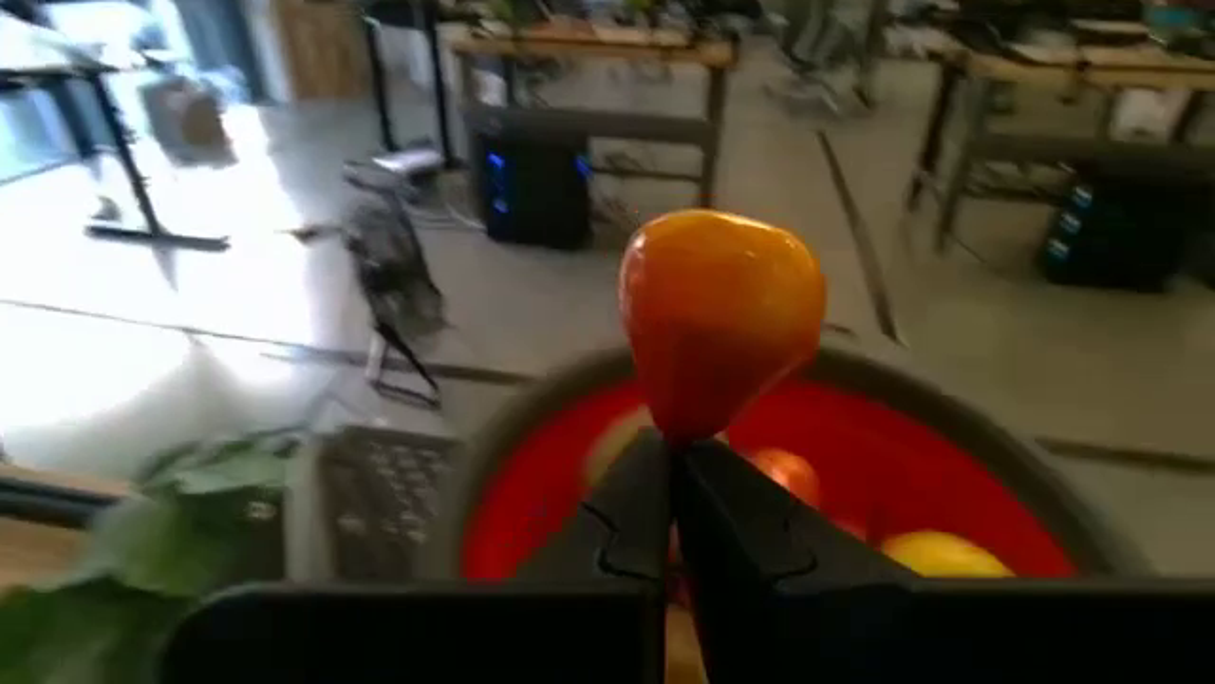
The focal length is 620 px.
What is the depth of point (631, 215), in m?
3.357
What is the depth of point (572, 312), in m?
2.519
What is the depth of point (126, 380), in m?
2.029
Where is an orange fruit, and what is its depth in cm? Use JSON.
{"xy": [722, 327], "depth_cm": 8.9}
